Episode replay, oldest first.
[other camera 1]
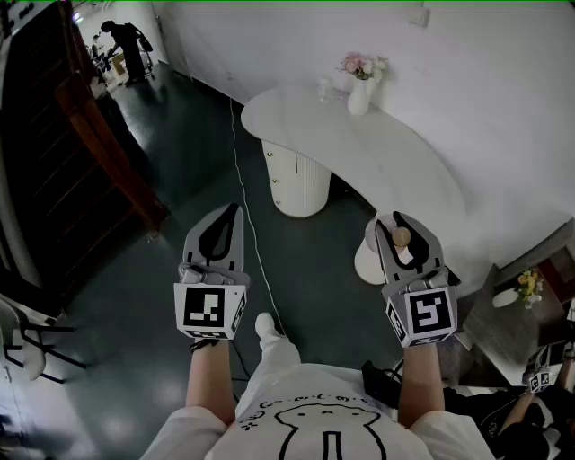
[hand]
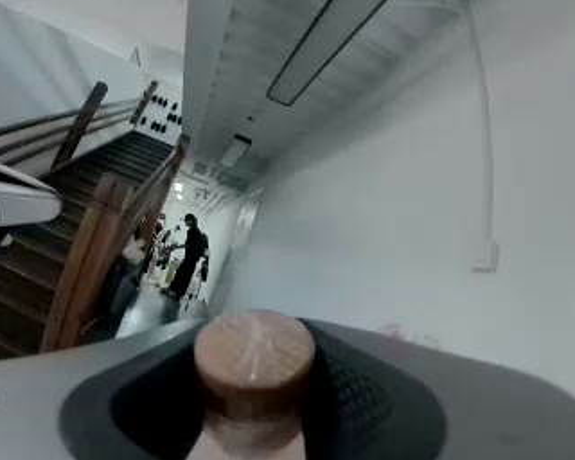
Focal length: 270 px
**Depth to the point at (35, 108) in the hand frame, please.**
1.92 m.

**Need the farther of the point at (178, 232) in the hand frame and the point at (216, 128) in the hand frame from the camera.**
The point at (178, 232) in the hand frame.

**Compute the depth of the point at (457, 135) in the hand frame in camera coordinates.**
1.00 m.

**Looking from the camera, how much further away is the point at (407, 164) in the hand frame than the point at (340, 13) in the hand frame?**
0.32 m.

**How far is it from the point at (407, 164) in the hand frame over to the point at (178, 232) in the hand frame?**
5.19 m.

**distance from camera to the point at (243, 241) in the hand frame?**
3.97 m.

